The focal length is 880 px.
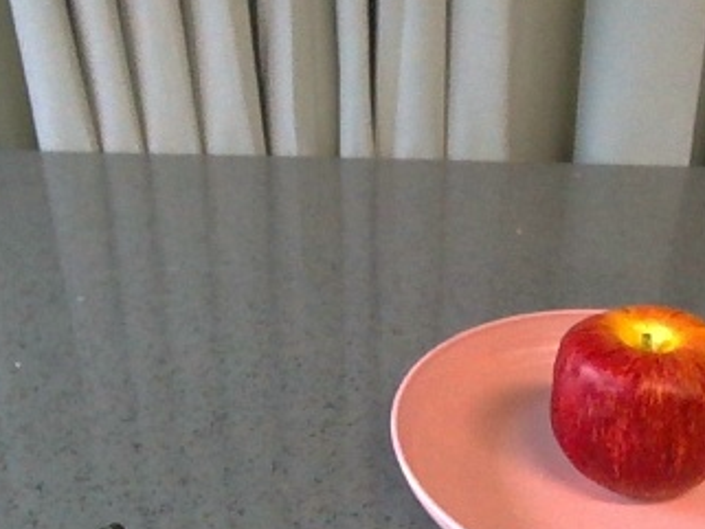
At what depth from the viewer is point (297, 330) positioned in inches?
18.39

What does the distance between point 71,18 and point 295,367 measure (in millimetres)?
419

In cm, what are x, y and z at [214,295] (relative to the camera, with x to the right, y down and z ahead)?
(-7.8, 1.8, 50.7)

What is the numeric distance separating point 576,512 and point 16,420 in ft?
0.808

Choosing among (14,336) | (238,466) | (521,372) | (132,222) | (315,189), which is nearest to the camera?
(238,466)

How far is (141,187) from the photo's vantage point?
674 millimetres

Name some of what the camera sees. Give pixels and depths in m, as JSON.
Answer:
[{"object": "apple", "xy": [646, 400], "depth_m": 0.292}]

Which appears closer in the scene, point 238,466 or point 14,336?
point 238,466

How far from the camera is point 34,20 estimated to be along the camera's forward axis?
0.705m

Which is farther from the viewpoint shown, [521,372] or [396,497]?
[521,372]

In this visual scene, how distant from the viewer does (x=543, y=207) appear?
637 millimetres

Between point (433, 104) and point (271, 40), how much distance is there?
0.135 meters

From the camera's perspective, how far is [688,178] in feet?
2.259

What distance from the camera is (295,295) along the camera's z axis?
0.507 meters

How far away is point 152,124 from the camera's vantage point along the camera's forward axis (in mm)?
739

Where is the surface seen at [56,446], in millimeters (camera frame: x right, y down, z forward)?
(-125, 78, 374)

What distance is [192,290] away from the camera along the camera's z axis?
0.514 meters

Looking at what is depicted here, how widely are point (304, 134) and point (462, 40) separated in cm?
14.7
